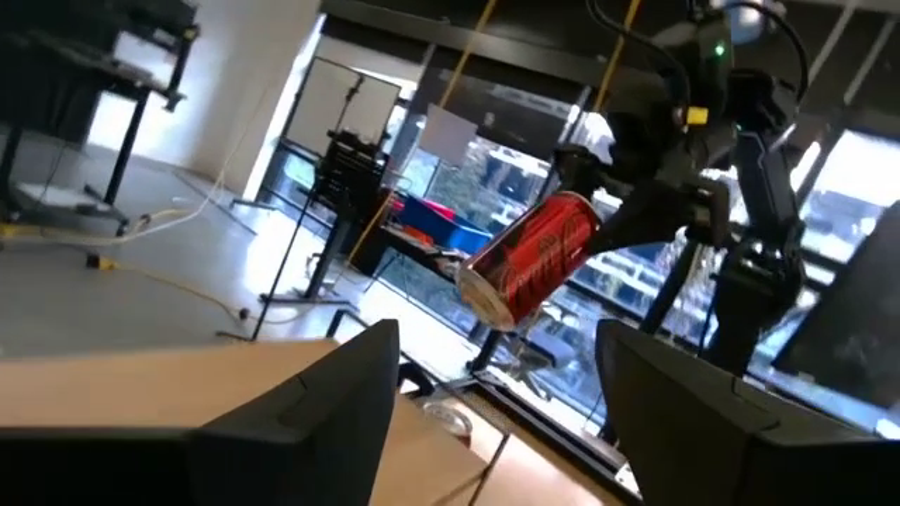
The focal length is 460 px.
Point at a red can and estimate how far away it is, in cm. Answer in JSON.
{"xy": [523, 266], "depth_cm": 35.7}
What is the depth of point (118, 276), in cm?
240.9
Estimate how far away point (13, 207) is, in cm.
241.7
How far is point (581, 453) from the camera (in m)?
0.758
